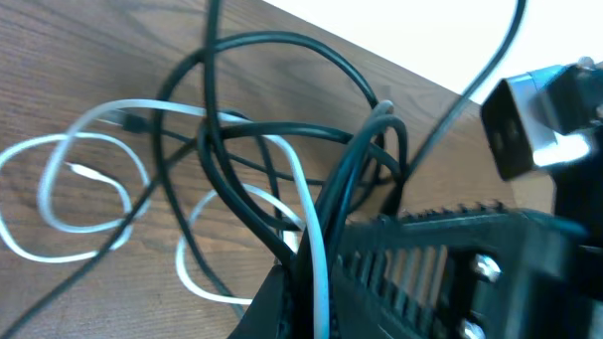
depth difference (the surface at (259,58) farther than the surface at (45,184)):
173 millimetres.
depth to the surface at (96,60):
306 millimetres.
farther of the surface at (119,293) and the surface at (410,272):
The surface at (119,293).
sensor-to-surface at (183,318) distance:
285 millimetres.
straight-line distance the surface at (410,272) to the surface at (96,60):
332 millimetres.
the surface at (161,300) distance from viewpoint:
279 millimetres.
